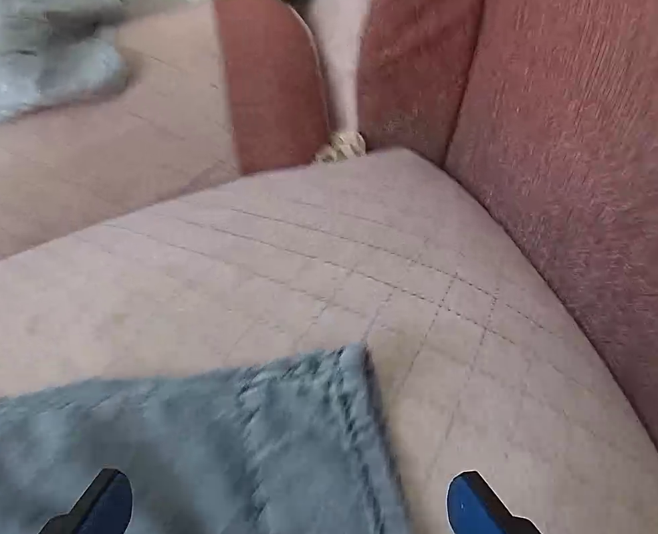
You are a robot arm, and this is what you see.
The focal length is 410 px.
**Question:** Nearer to camera: the spot at (432,90), or the spot at (258,438)?
a. the spot at (432,90)
b. the spot at (258,438)
**Answer:** b

**Question:** From the camera's viewpoint, is the spot at (263,244) closer in than the spot at (377,474)?
a. Yes
b. No
**Answer:** b

**Question:** Kindly provide the distance between the spot at (178,156) and the spot at (432,90).
a. 288 millimeters
b. 2658 millimeters
c. 1267 millimeters
d. 604 millimeters
**Answer:** a

**Question:** Find the distance between the spot at (237,393) and the camera.
a. 438 millimeters
b. 96 millimeters
c. 935 millimeters
d. 206 millimeters
**Answer:** d

**Question:** Less than 300 millimeters between the lens and the spot at (178,156)?
a. No
b. Yes
**Answer:** a

**Question:** Is the spot at (151,102) less than 300 millimeters from the camera?
a. No
b. Yes
**Answer:** a

